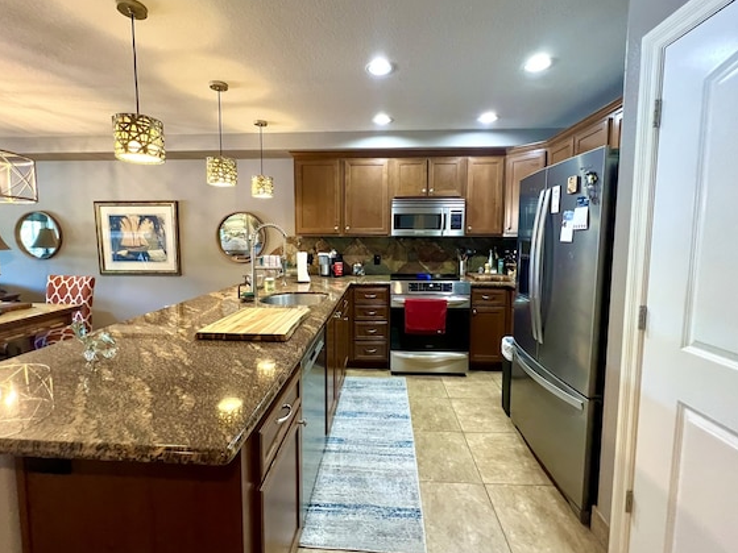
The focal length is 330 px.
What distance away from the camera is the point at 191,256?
4210 mm

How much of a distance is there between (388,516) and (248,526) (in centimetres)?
106

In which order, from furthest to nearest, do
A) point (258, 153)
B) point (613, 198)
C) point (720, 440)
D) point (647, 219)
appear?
1. point (258, 153)
2. point (613, 198)
3. point (647, 219)
4. point (720, 440)

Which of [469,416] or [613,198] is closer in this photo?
[613,198]

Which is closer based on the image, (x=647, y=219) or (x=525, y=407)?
(x=647, y=219)

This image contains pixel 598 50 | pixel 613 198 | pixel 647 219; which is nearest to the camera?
pixel 647 219

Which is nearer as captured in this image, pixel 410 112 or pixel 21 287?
pixel 410 112

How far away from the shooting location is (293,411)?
1270mm

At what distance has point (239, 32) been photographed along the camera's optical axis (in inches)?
69.5

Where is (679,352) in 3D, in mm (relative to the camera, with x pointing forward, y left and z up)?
(1128, -1045, -253)

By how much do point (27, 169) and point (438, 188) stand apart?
11.9 feet

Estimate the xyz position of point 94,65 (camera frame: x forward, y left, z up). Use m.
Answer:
(2.10, 1.79, 1.38)

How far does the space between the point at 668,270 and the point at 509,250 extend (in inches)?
109

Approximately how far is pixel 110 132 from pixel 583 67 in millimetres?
4508

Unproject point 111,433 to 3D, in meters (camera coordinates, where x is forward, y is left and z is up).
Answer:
(0.73, 0.57, -0.35)

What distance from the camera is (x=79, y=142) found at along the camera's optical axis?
145 inches

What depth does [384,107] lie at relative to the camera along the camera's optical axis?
2.86 meters

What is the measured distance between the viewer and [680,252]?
1.12 m

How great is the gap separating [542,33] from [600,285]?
1.42 m

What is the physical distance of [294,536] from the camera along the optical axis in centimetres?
136

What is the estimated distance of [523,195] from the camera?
7.33ft

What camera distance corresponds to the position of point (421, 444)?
7.40 feet

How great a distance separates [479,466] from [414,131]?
122 inches
